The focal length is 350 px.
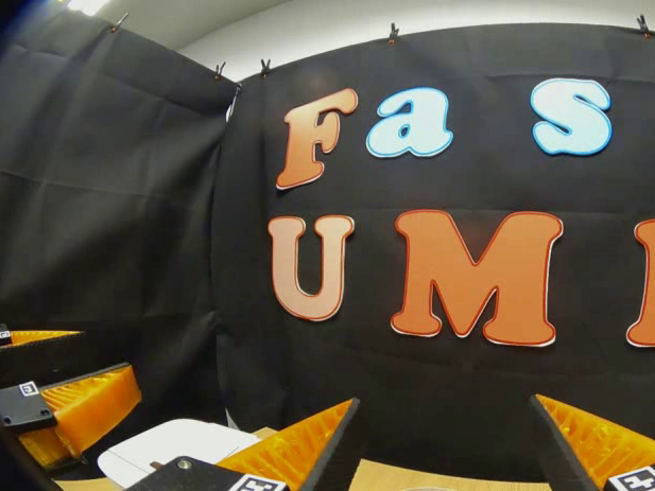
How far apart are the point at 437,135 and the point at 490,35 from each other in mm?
404

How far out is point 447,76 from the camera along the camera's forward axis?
74.5cm

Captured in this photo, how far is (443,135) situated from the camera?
727 mm

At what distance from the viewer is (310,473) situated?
8.7 centimetres

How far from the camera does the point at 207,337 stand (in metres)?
1.111

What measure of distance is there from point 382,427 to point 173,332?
785mm

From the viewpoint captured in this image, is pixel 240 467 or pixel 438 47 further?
pixel 438 47

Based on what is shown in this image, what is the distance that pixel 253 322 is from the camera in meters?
0.999

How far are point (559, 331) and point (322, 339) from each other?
22.66 inches

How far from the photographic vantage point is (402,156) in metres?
0.778

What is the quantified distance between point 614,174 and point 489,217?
0.298 meters

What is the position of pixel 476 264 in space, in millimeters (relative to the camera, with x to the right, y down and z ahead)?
(303, 45, 645)

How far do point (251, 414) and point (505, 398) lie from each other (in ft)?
2.706

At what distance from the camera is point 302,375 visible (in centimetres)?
89.0

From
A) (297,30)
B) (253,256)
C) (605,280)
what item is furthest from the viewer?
(297,30)

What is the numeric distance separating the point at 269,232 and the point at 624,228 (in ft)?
2.970

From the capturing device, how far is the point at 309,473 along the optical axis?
3.50 inches

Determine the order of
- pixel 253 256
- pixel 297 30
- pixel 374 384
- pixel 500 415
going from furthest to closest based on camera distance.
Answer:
pixel 297 30 > pixel 253 256 > pixel 374 384 > pixel 500 415

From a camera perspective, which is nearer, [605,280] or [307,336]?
[605,280]

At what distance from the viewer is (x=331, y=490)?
8.9cm

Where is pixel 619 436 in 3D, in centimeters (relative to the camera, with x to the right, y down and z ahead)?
(9.1, 7.8, 6.5)

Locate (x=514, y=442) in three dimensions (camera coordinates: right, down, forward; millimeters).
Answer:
(370, 510, 549)
